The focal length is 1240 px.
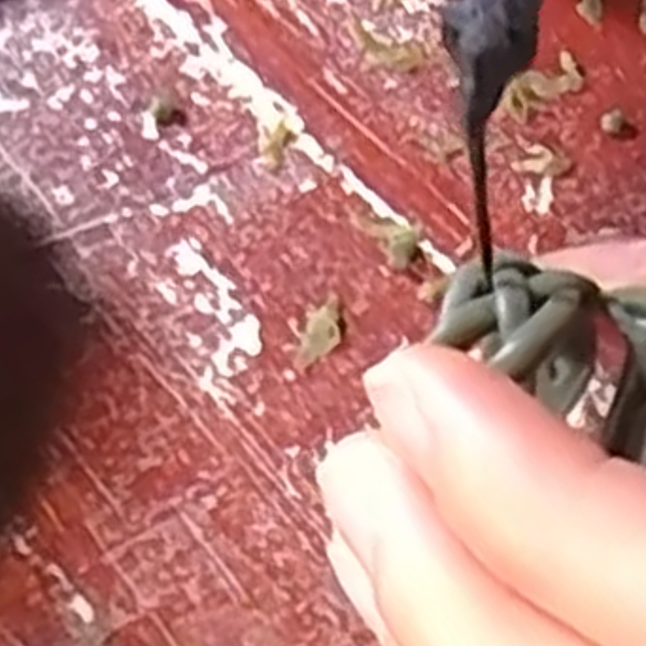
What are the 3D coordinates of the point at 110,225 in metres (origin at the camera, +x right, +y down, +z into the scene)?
(-0.030, -0.014, 0.179)

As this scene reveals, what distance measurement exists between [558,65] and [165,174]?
0.203 feet

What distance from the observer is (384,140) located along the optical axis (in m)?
0.18

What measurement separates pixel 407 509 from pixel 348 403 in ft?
0.18

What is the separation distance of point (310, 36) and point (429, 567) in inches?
4.22

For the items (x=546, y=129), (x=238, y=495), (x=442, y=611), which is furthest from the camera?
(x=546, y=129)

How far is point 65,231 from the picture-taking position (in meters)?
0.18

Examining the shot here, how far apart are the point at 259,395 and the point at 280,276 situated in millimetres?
17

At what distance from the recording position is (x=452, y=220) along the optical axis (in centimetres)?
17.7

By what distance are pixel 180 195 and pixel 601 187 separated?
61 millimetres

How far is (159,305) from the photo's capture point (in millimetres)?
173

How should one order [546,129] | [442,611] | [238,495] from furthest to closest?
[546,129]
[238,495]
[442,611]

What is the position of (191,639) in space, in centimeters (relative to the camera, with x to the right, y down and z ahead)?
(-1.5, 3.6, 15.4)

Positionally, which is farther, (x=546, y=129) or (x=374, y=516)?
(x=546, y=129)

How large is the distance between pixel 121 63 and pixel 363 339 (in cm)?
5.9

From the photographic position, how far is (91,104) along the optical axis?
0.19 m

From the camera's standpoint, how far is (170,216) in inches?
7.05

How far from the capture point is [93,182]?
18.2 centimetres

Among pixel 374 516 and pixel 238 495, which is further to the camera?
pixel 238 495

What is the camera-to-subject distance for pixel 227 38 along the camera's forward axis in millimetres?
192

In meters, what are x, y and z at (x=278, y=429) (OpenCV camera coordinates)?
(-0.005, 0.013, 0.165)

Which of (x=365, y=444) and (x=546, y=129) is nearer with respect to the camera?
(x=365, y=444)

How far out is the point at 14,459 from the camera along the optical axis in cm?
16.4
